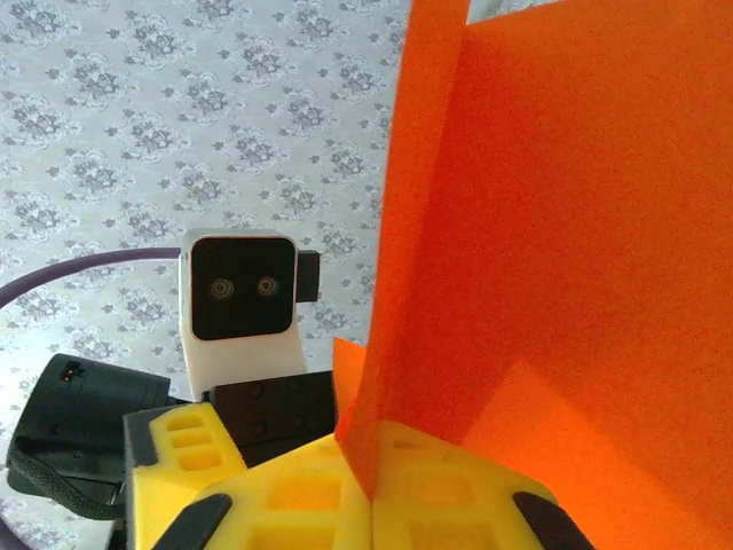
Depth to point x=259, y=274, please. Reply in plain English. -> It's 7.3 in away.
Which is closest to the camera between point x=423, y=507 and point x=34, y=26? Reply in plain English. -> Point x=423, y=507 is closest.
Give the depth of point x=80, y=119 relative to the camera. Reply in plain English. -> Point x=80, y=119 sits about 21.9 in away.
What distance separates point x=310, y=95 from the camera? Reply in plain English. -> Approximately 23.9 in.
Is it more than 10 in from the camera to point x=315, y=224? -> yes
